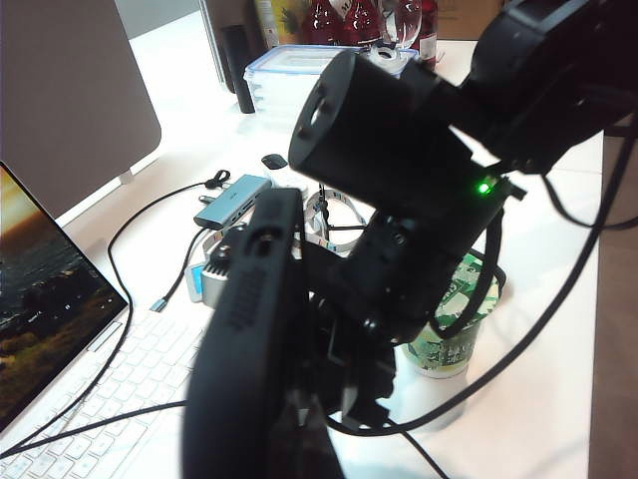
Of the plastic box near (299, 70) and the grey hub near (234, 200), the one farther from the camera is the plastic box.
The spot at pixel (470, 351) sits 391 mm from the camera.
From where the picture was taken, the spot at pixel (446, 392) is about 400 mm away.
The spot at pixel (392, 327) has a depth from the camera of 248 mm.
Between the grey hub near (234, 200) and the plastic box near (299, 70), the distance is 268 mm.
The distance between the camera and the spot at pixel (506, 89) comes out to 194 mm.
